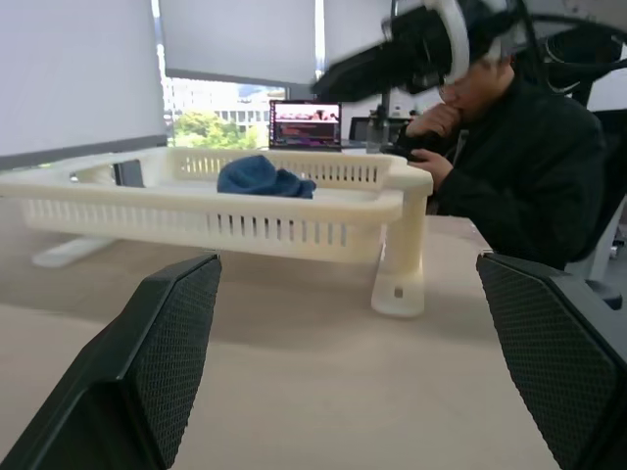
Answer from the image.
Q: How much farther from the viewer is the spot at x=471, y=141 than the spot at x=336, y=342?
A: 657 mm
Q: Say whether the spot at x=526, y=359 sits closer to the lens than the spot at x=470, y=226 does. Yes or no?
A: yes
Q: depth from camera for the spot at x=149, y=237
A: 287 mm
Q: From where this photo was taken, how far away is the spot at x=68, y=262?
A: 403 mm
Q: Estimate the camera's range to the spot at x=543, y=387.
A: 74 mm
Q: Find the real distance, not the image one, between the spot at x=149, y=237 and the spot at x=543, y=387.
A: 273 mm
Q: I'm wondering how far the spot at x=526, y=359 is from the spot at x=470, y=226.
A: 652 mm
